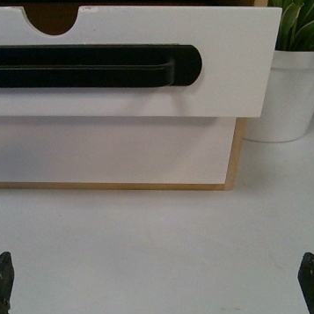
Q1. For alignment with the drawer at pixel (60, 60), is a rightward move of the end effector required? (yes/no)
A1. no

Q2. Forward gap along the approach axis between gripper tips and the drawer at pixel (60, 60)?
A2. Still 19.0 cm.

